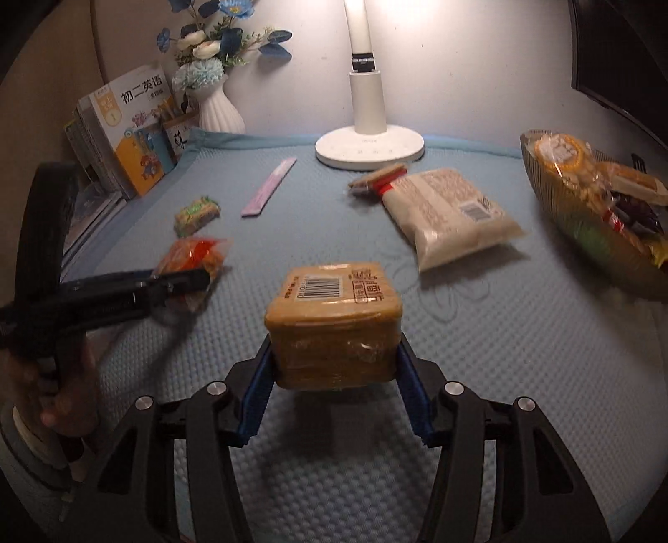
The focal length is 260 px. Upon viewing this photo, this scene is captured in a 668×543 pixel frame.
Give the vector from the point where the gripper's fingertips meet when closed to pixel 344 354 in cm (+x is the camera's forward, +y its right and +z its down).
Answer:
(-3.1, 0.3, -0.5)

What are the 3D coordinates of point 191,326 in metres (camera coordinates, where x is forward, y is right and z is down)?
(0.185, -0.116, 0.042)

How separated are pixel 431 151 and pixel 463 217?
0.19 m

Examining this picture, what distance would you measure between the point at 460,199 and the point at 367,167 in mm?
133

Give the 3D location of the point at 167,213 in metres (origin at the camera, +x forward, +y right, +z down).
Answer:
(0.323, -0.251, -0.092)

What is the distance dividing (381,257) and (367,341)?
115mm

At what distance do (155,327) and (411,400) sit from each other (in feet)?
0.71

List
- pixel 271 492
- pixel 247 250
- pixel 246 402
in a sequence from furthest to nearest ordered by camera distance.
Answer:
pixel 247 250
pixel 271 492
pixel 246 402

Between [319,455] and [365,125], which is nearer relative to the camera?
[319,455]

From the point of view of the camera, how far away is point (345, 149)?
319mm

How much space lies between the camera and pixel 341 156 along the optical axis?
1.005ft

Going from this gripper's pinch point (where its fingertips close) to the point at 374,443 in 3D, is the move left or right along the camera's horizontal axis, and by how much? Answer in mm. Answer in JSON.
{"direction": "right", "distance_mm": 21}

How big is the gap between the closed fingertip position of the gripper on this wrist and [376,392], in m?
0.04

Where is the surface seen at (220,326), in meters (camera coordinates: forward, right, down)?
(0.182, -0.087, 0.039)

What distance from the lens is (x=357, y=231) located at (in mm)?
229

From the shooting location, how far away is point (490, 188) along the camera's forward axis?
249 mm

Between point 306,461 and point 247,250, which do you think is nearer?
point 306,461

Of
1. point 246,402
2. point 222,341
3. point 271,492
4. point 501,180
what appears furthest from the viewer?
point 501,180

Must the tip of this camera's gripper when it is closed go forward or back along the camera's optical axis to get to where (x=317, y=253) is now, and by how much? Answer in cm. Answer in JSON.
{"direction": "forward", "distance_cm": 8.7}

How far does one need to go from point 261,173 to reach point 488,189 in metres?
0.30

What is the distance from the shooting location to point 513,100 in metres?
0.28

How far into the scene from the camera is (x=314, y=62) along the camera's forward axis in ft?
1.11

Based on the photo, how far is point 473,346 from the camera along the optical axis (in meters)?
0.14

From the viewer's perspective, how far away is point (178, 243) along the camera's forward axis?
0.20 metres

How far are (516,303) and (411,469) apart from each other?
136mm

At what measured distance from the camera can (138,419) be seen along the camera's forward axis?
0.173 ft
